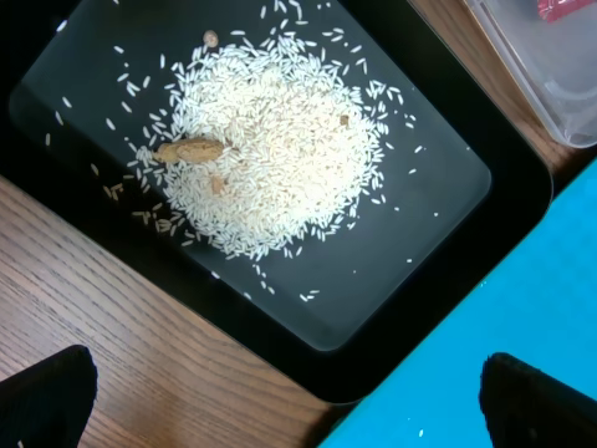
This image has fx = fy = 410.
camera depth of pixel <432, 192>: 26 cm.
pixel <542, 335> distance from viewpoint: 30 cm.
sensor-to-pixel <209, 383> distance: 27 cm.
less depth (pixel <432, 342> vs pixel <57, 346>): Pixel <57, 346>.
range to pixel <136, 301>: 25 cm.
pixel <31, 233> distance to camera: 23 cm.
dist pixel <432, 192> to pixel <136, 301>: 20 cm.
